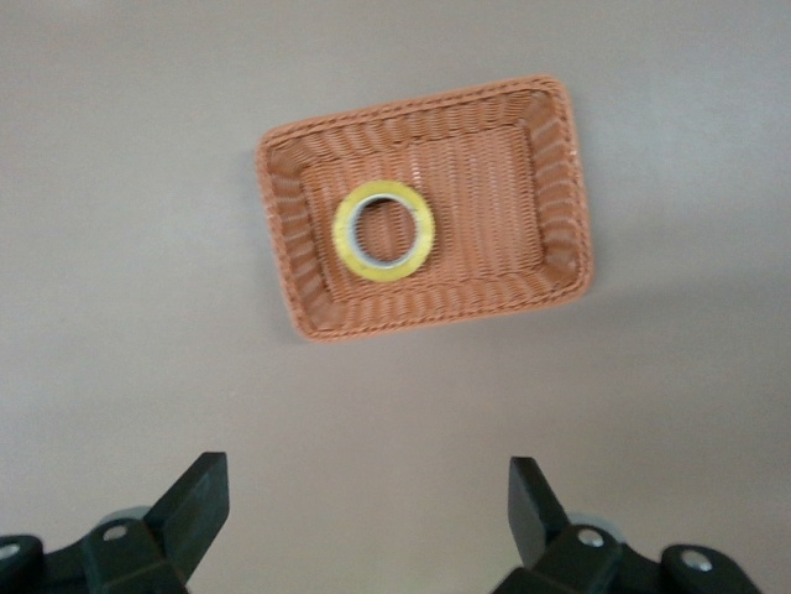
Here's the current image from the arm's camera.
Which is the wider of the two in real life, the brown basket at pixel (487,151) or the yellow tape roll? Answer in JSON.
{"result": "brown basket"}

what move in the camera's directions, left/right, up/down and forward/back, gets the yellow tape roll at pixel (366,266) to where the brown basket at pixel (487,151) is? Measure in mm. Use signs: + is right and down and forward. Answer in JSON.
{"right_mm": 141, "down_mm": -138, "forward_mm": 23}

